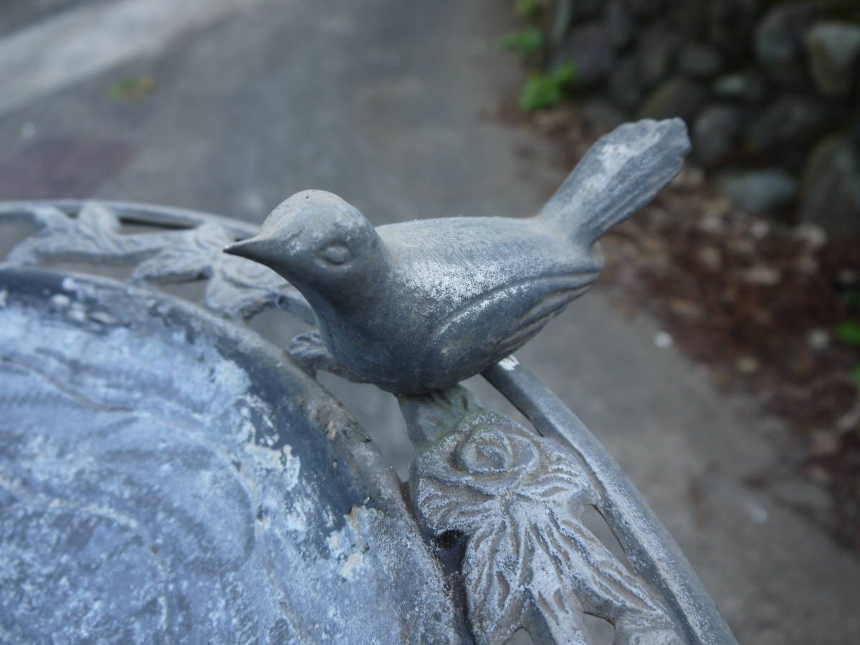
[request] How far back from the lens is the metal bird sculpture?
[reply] 26.2 cm
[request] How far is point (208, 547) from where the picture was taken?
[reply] 28.2 cm
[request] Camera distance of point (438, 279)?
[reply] 26.0 cm
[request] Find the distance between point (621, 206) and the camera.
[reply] 30.0 cm
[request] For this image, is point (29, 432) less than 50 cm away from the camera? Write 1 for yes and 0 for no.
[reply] 1
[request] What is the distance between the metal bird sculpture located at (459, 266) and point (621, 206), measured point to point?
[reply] 6.4 cm
